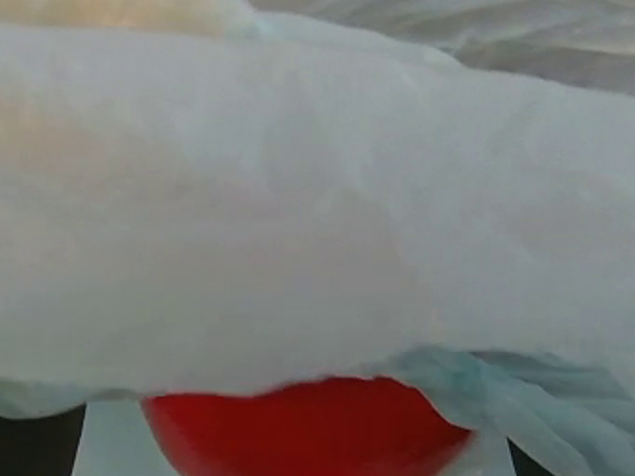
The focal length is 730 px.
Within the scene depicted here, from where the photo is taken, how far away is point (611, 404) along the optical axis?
0.346ft

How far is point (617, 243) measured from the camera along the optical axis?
11.4 centimetres

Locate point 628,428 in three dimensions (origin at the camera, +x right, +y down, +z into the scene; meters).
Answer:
(0.042, 0.026, 0.098)

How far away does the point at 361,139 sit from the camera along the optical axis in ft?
0.392

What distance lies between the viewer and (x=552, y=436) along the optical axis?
11.8 cm

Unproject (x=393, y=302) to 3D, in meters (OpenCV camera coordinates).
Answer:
(0.012, 0.010, 0.117)

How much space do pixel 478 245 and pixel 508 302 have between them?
0.010 m

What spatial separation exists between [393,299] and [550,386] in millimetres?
30

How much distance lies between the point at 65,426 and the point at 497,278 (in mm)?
82

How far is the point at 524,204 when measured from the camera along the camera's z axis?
4.55 inches

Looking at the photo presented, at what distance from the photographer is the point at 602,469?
0.099m

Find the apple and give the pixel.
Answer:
(311, 439)

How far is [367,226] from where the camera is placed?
0.117 m

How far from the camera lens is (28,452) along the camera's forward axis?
114mm
